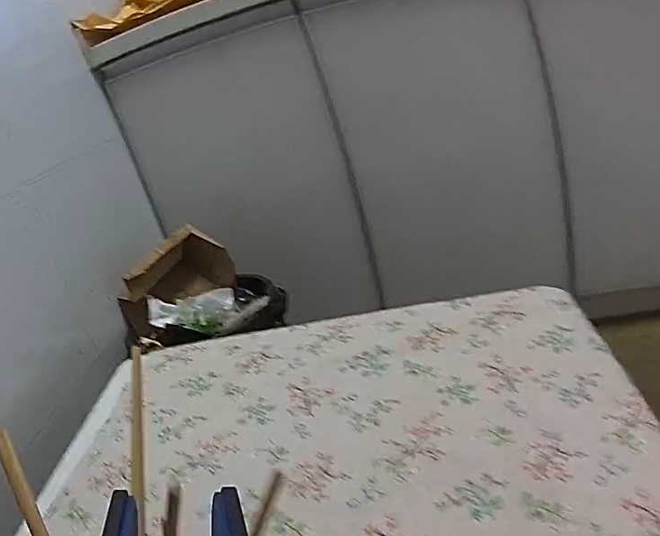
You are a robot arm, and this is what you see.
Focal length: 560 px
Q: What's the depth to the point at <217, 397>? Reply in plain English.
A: Looking through the camera, the point at <217, 397> is about 59.2 cm away.
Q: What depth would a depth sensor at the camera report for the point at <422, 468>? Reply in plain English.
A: The range from the camera to the point at <422, 468> is 43.7 cm.
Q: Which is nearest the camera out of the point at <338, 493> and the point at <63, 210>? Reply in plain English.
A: For the point at <338, 493> versus the point at <63, 210>, closer to the camera is the point at <338, 493>.
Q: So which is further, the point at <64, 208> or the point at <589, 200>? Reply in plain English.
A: Of the point at <64, 208> and the point at <589, 200>, the more distant from the viewpoint is the point at <589, 200>.
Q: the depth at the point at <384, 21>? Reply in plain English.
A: The camera sees the point at <384, 21> at a depth of 91.9 cm.
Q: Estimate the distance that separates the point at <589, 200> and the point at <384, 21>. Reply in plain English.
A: The 3D distance between the point at <589, 200> and the point at <384, 21> comes to 49.6 cm.
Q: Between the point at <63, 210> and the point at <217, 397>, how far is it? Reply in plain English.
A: Measured point to point, the point at <217, 397> and the point at <63, 210> are 43.4 cm apart.
